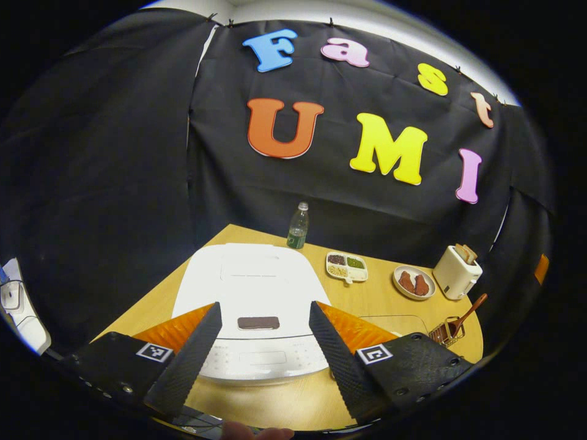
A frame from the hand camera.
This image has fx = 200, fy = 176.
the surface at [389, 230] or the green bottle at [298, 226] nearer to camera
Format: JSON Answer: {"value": "green bottle at [298, 226]"}
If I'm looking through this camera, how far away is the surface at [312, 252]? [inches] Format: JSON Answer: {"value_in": 27}
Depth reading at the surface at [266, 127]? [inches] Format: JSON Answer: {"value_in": 27}
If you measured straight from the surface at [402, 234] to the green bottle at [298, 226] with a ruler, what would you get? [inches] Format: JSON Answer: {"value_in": 21}
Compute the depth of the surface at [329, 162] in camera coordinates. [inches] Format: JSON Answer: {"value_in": 29}
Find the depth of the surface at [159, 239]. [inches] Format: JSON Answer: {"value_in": 28}
